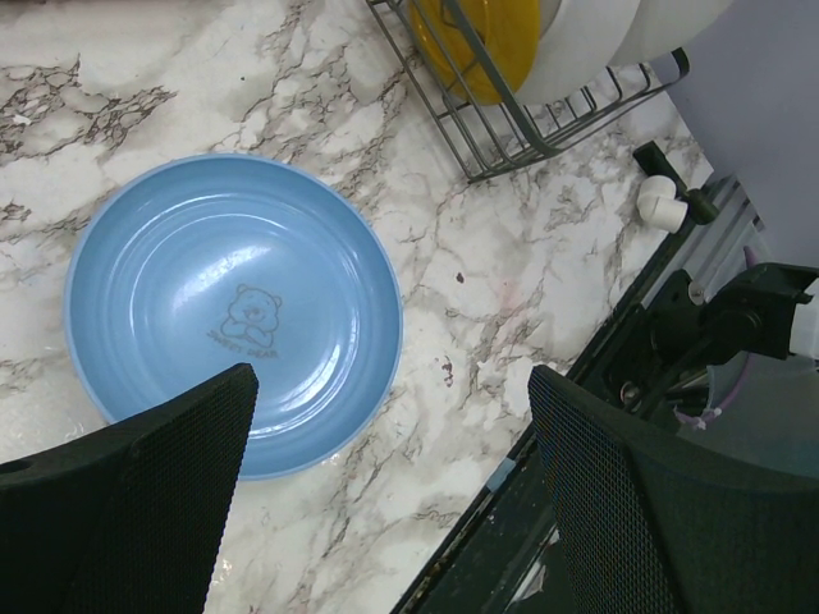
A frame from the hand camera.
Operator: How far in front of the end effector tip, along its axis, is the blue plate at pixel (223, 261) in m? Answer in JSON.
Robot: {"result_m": 0.147}
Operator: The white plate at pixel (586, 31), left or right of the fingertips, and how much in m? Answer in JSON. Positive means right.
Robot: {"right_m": 0.131}
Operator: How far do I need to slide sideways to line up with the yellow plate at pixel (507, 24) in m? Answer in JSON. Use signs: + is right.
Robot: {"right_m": 0.075}
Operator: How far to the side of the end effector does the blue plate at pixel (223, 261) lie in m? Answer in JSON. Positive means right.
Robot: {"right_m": -0.114}
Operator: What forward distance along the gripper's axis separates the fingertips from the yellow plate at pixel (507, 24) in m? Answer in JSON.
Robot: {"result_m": 0.308}
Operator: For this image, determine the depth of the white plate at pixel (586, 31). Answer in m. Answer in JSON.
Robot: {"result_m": 0.356}
